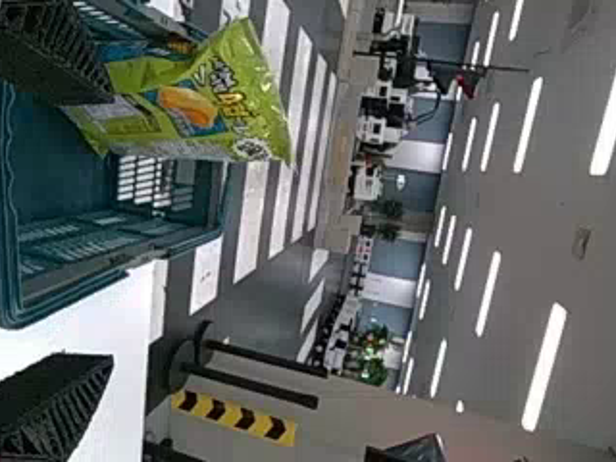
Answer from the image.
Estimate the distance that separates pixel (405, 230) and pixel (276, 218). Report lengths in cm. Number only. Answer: 1087.4
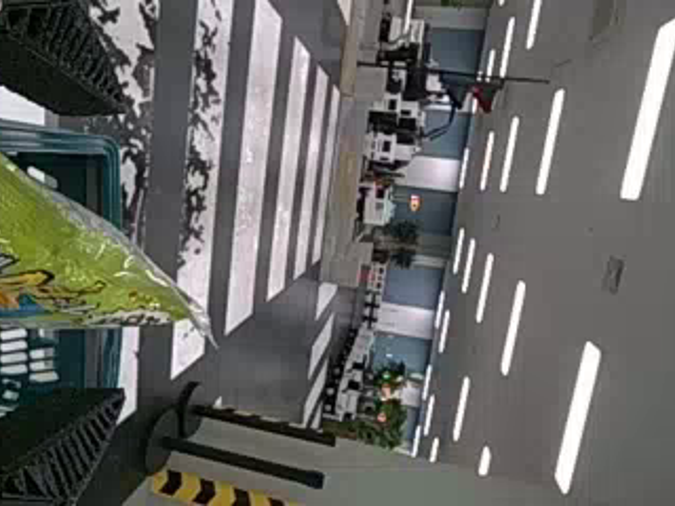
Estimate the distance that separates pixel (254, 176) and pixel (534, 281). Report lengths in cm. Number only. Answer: 387.1
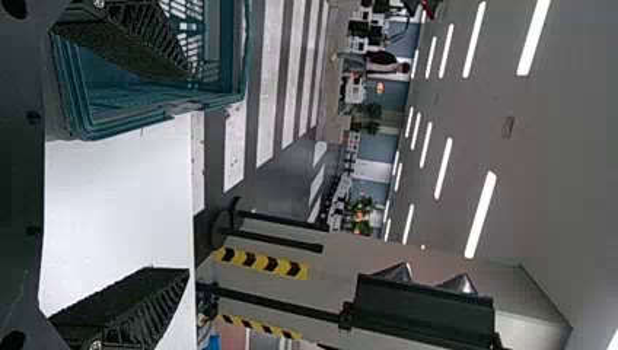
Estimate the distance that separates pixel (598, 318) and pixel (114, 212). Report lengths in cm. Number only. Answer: 275.7
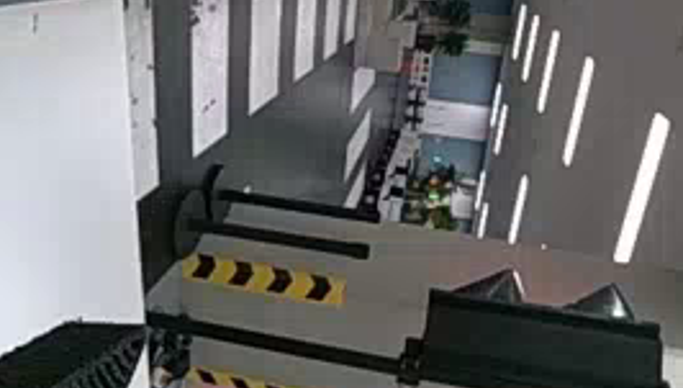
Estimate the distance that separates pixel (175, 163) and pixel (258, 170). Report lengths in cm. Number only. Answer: 121.3
